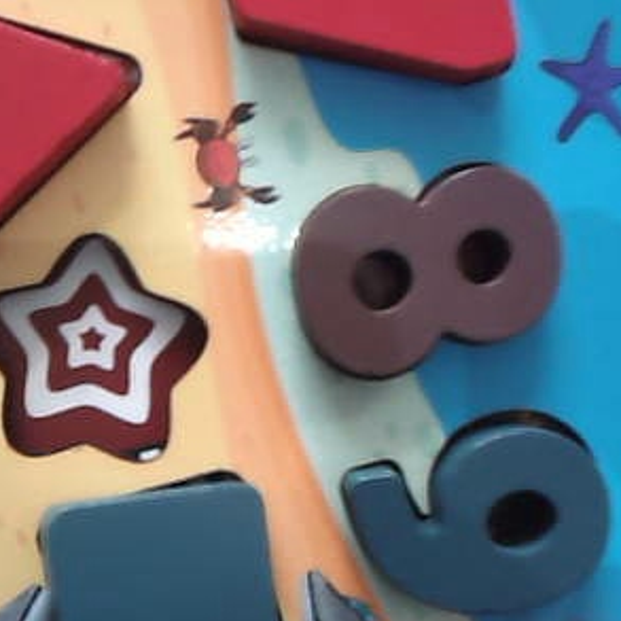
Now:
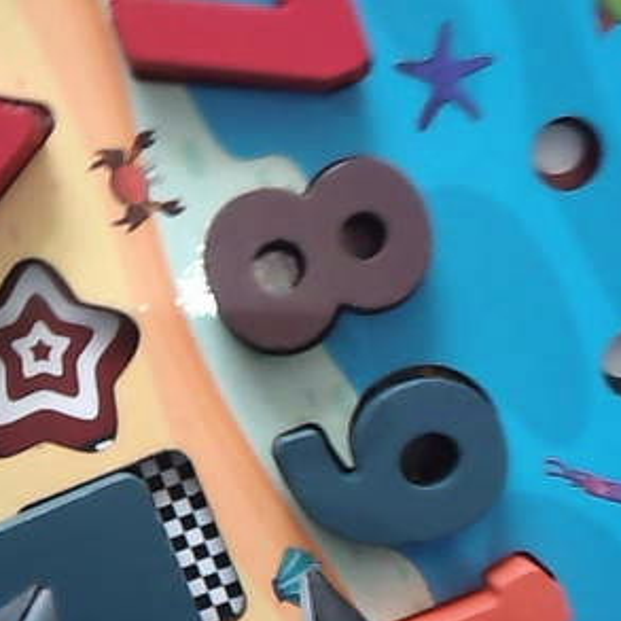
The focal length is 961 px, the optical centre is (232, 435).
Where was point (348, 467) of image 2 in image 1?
[424, 514]
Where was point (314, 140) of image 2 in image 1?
[437, 138]
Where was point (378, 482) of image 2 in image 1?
[457, 537]
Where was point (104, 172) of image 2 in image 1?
[192, 145]
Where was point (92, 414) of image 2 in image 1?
[141, 418]
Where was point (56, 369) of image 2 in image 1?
[106, 362]
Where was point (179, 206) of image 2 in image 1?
[272, 195]
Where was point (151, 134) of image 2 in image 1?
[251, 107]
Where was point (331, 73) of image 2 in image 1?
[468, 63]
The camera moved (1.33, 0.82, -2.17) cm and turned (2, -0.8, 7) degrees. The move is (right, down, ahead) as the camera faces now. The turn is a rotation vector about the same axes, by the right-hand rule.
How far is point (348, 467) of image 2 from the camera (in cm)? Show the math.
Same point in image 1: (424, 514)
Lens distortion: small
Without the rotation = (424, 514) rotated by (-2, 0.8, -7) degrees = (449, 523)
Parallax in x = 449 - 348 = 101 px
Pixels from centre = 449 - 232 = 217 px
Depth = (focal length × move right - pixels from centre × move ahead) / parallax = (961 × 1.33 - 217 × (-2.17)) / 101 = (1278.13 - (-470.89)) / 101 = 1749.02 / 101 = 17.3 cm
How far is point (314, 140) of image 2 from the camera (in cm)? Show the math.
Same point in image 1: (437, 138)
Lens distortion: small
Without the rotation = (437, 138) rotated by (-2, 0.8, -7) degrees = (413, 150)
Parallax in x = 413 - 314 = 99 px
Pixels from centre = 413 - 232 = 181 px
Depth = (focal length × move right - pixels from centre × move ahead) / parallax = (961 × 1.33 - 181 × (-2.17)) / 99 = (1278.13 - (-392.77)) / 99 = 1670.9 / 99 = 16.9 cm
